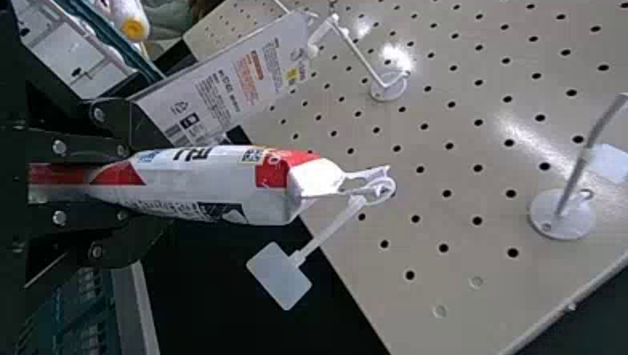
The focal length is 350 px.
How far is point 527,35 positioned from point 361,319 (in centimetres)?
26.7

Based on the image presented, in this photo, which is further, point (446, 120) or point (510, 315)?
point (446, 120)

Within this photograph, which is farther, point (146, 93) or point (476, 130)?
point (476, 130)

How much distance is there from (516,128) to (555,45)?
84mm

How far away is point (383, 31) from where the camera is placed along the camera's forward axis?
1.204 feet

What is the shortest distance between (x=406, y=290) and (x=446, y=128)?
5.20 inches

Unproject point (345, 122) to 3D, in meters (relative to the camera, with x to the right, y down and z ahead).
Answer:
(0.029, -0.052, 0.327)

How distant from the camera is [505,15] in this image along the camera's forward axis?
0.309 meters

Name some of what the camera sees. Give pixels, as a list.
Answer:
- tube (215, 183)
- tagged hook (335, 226)

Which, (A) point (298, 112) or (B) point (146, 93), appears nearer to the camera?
(B) point (146, 93)

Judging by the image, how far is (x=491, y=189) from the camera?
23.8cm

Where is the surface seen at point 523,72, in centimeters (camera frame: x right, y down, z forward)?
(16.7, -8.4, 27.3)

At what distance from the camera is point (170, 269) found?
33.6 centimetres

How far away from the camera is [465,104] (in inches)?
11.04

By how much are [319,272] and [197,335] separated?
0.381 ft

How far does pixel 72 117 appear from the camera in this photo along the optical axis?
0.111 m

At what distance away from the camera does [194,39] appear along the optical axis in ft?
1.793

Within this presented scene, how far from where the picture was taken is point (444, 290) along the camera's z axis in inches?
8.64
